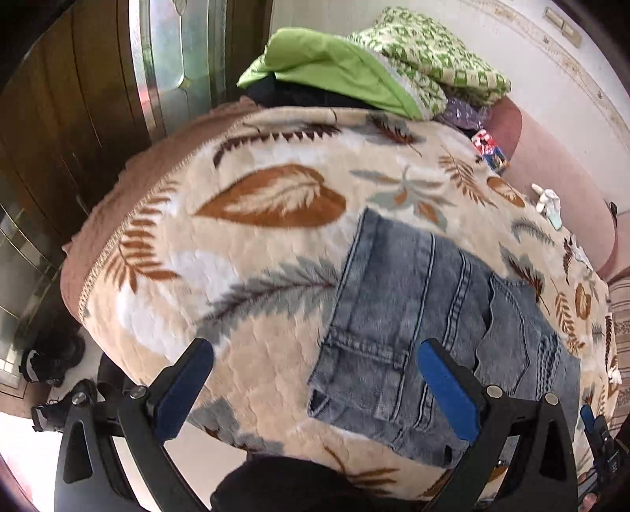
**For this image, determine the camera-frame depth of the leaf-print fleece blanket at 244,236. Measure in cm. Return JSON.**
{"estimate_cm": 22.7}

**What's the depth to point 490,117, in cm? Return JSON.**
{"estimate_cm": 44.0}

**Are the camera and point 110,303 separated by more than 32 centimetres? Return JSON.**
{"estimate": false}

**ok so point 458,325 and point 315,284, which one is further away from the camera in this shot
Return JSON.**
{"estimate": "point 315,284"}

